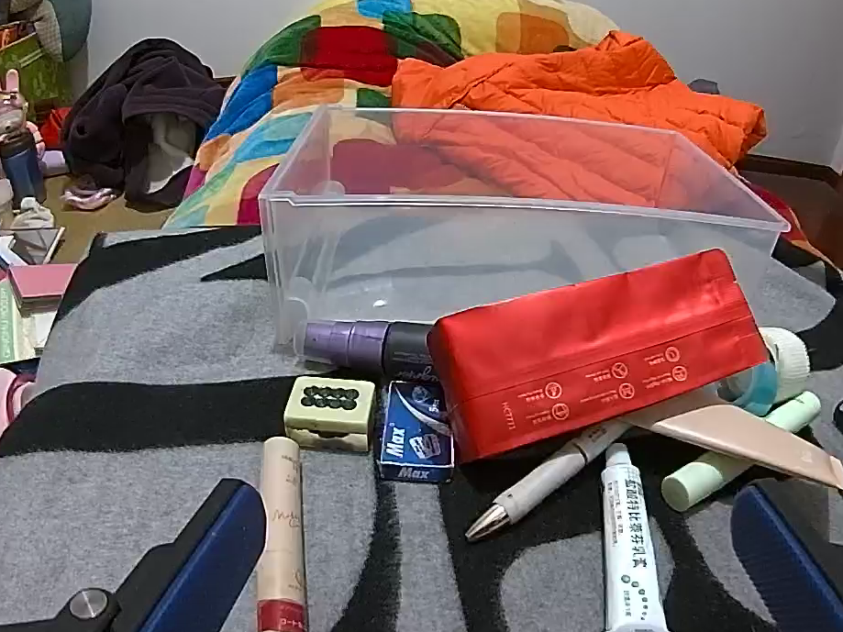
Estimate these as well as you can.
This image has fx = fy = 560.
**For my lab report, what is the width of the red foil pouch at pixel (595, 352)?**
5.3 cm

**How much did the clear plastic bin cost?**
I can't tell the bin's price from a photo.

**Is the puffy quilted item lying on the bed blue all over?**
No, it's orange.

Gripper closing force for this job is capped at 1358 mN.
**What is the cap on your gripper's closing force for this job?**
My gripper's closing force is capped at 1358 mN.

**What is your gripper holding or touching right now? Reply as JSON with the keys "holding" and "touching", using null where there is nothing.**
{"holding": null, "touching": null}

